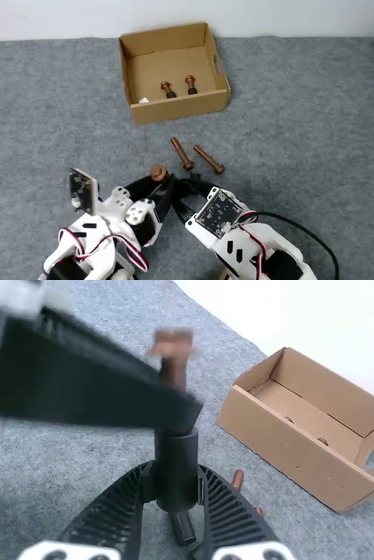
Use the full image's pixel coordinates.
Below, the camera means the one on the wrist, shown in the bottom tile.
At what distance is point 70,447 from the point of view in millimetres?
277

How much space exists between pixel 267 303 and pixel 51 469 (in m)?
0.472

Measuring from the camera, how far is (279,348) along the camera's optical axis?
1.735ft

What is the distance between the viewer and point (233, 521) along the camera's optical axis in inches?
3.27

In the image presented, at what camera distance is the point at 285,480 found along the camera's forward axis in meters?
0.326

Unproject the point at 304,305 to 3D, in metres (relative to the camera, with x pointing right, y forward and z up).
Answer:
(0.197, 0.467, 0.202)

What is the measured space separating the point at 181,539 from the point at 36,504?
13.0cm

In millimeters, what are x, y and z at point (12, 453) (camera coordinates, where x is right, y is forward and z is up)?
(-174, 255, -32)

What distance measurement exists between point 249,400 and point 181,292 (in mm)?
469

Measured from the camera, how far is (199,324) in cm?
56.0

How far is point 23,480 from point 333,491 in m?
0.318

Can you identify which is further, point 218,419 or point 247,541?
point 218,419

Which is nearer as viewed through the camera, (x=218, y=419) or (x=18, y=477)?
(x=18, y=477)

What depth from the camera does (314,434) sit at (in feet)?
1.321

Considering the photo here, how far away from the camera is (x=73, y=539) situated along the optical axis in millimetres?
73

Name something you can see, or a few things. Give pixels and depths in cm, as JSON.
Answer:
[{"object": "sleeve", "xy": [174, 454], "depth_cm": 10.7}]

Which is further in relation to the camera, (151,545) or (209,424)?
(209,424)

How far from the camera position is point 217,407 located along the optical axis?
0.387m
